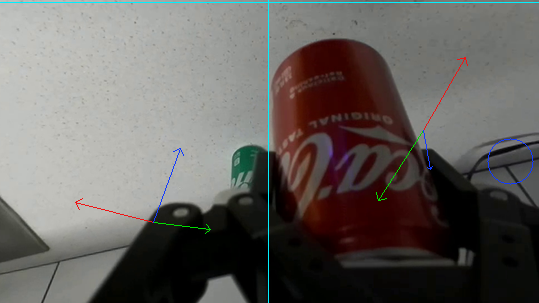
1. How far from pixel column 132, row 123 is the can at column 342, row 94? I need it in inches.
18.8
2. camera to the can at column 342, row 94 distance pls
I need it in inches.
5.9
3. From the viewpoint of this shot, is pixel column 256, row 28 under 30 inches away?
yes
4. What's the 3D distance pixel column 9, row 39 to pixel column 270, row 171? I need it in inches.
18.8
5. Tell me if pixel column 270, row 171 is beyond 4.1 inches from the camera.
yes
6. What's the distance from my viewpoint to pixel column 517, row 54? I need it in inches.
21.0
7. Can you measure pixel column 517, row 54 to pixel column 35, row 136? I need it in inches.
26.5
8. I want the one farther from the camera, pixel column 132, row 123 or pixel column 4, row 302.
pixel column 4, row 302
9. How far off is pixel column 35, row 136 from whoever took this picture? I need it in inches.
22.8
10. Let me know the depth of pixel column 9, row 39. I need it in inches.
19.0
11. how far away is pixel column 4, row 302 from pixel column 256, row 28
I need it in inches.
26.0
